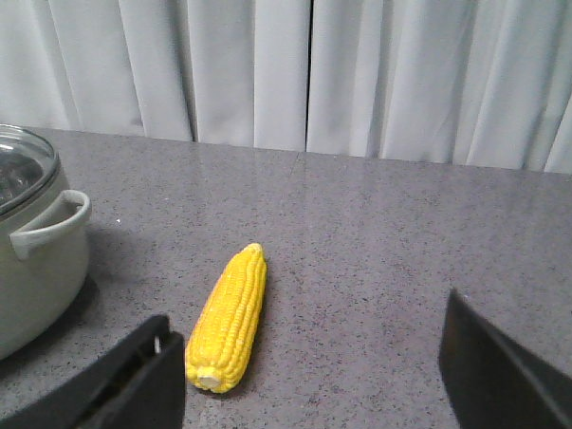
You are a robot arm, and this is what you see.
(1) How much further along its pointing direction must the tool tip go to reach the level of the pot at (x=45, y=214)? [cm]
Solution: 25.6 cm
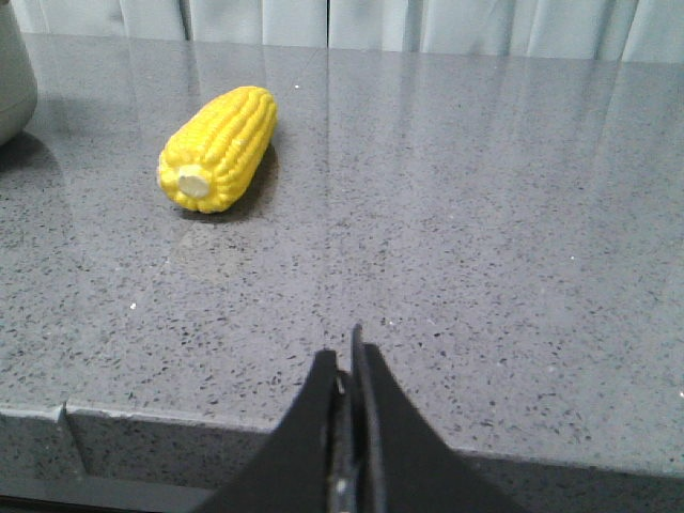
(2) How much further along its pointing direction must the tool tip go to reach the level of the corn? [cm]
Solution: 18.4 cm
